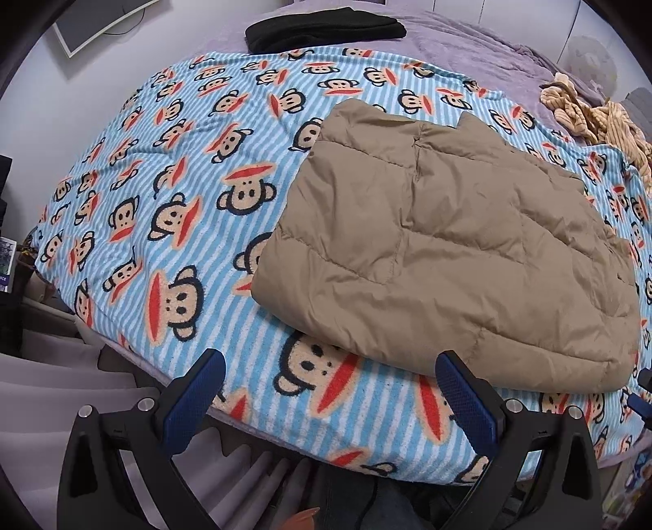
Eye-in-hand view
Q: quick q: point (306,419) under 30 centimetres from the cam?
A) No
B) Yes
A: B)
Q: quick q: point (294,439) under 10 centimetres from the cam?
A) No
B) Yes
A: A)
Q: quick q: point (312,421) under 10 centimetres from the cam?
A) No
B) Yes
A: A)
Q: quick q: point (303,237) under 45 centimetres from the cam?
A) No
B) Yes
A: B)
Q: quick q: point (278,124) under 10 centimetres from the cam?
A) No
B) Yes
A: A)
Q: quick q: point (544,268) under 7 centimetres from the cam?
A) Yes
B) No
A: B)
